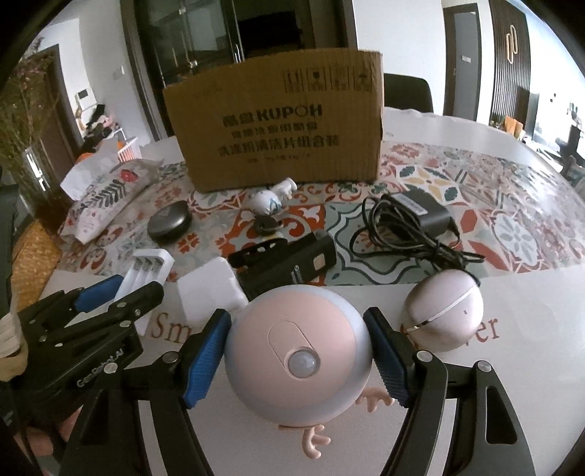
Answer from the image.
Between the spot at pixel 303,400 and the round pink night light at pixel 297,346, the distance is 22 mm.
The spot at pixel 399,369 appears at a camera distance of 66 mm.
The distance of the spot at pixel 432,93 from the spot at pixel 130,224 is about 1706 mm.
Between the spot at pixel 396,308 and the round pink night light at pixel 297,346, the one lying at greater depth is the spot at pixel 396,308.
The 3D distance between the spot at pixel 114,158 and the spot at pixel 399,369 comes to 491 mm.
